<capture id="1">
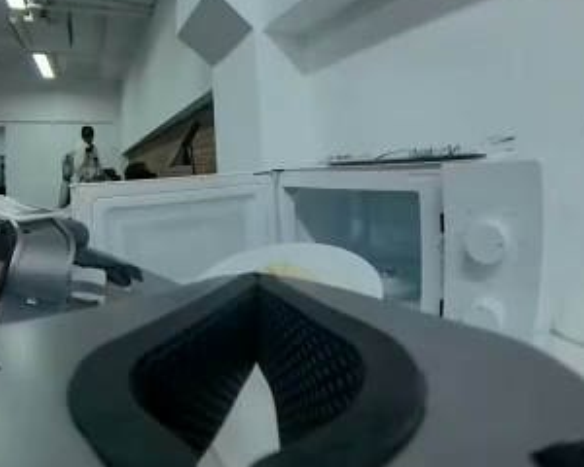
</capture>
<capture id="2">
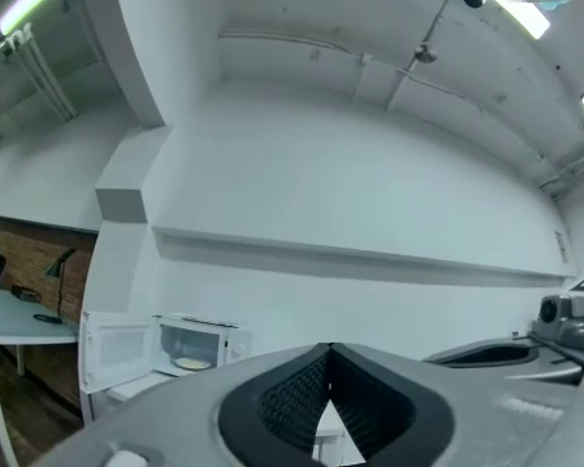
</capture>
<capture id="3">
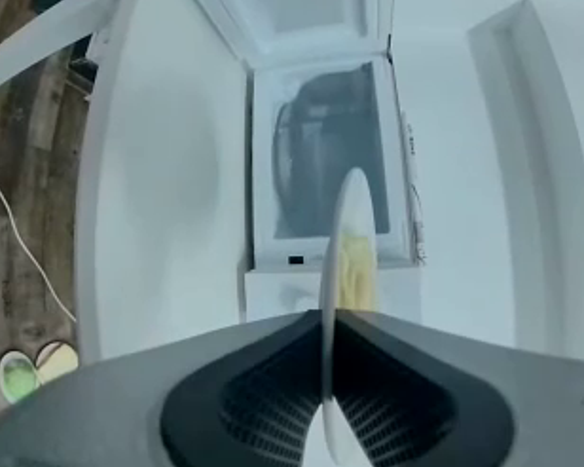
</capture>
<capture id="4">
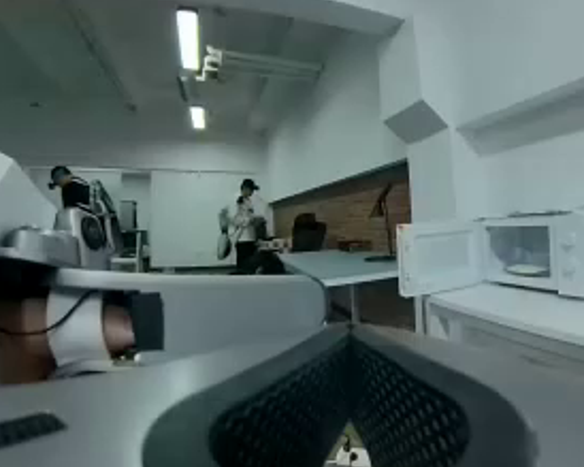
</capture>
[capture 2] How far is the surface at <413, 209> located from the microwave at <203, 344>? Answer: approx 61.6 in
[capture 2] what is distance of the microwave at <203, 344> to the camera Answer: I'd estimate 33.4 in.
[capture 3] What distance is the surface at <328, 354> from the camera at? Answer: That's 4.2 in.
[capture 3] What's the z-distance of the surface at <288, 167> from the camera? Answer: Roughly 18.4 in from the viewpoint.
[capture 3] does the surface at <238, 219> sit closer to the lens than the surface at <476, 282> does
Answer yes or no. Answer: Yes
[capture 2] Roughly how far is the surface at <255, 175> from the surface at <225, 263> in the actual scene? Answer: I get 23.4 in.
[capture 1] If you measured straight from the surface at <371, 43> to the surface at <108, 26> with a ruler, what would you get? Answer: Roughly 168.9 in.
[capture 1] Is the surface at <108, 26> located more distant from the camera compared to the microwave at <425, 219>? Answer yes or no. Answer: Yes
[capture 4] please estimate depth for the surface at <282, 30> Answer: The camera is 135.9 in from the surface at <282, 30>.
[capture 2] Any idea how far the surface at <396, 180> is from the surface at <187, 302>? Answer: The distance is about 66.0 in.
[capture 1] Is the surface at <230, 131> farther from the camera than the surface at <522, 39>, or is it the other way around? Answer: It's the surface at <230, 131>.
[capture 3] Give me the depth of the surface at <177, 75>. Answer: 11.0 in, roughly.
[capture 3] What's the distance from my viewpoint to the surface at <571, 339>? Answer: I'd estimate 21.9 in.
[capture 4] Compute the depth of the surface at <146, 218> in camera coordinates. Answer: That's 268.9 in.
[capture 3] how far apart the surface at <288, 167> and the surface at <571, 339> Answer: Roughly 33.7 in.
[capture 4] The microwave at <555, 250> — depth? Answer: It's roughly 31.1 in from the lens.
